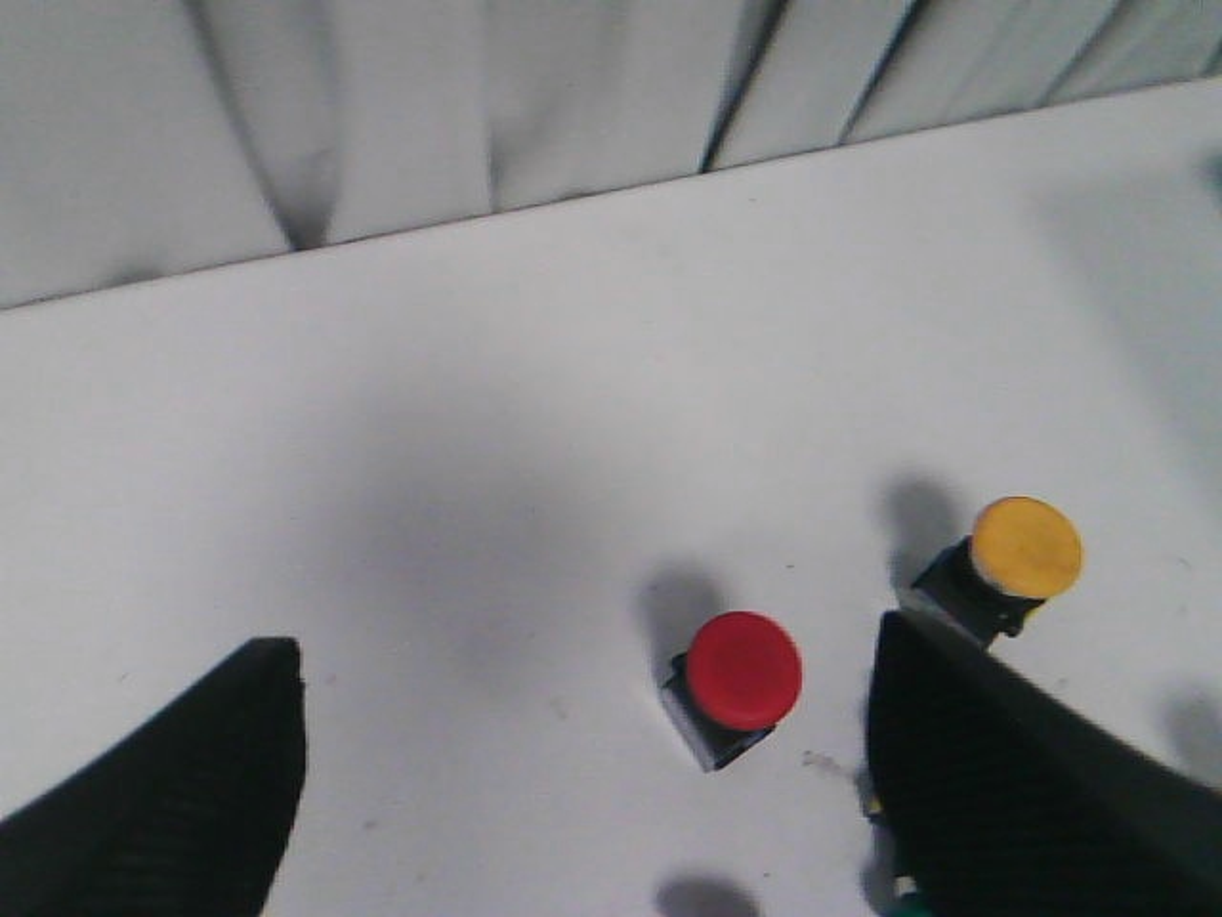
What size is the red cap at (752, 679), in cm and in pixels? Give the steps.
True size ≈ 3.5 cm
Edge pixels: (701, 628), (786, 713)
Size in pixels = √((786 - 701)² + (713 - 628)²) = 120 px
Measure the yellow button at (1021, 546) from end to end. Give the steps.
True size ≈ 3.7 cm
Edge pixels: (973, 541), (1081, 553)
Size in pixels = √((1081 - 973)² + (553 - 541)²) = 109 px
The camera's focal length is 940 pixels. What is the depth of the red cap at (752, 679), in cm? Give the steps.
Depth = focal length × true size / size in pixels = 940 × 3.5 / 120 = 27.4 cm
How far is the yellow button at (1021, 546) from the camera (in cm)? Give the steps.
Depth = focal length × true size / size in pixels = 940 × 3.7 / 109 = 31.9 cm
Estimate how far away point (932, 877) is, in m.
0.099
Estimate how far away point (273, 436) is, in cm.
42.1
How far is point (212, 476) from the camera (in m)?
0.410
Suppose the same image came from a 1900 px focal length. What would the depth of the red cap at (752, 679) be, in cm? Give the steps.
Depth = focal length × true size / size in pixels = 1900 × 3.5 / 120 = 55.4 cm
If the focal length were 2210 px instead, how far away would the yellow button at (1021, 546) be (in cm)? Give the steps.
Depth = focal length × true size / size in pixels = 2210 × 3.7 / 109 = 75.0 cm
